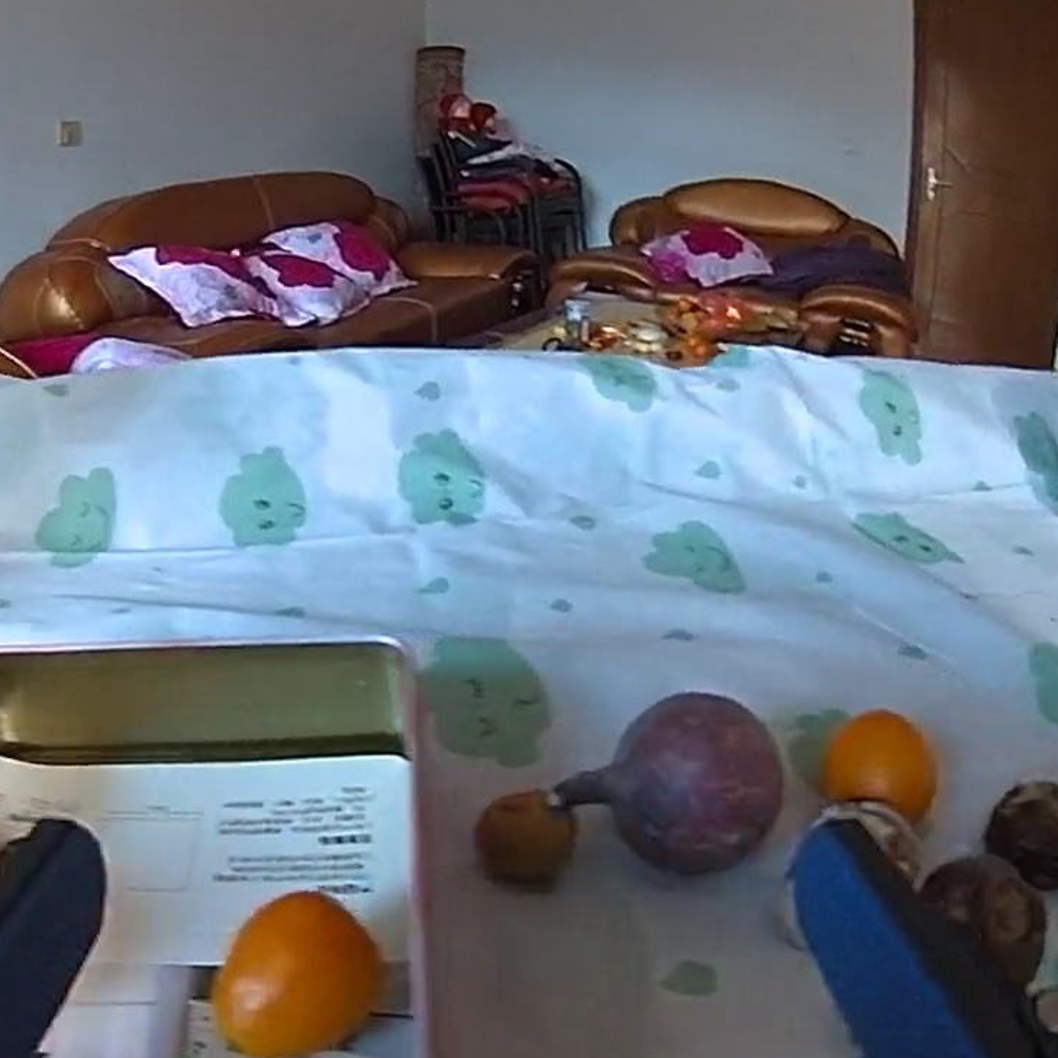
Question: Is the small brown fruit at x=525, y=835 more than 4.6cm in width? Write 1 for yes and 0 for no.
Answer: 0

Question: What displacement of the small brown fruit at x=525, y=835, in camera-frame left/right, up/down and forward/back, would make it coincide with the large purple fruit at x=690, y=777? (in cm) Use signs: + is right and down and forward.
Answer: +4.0, -1.8, -1.4

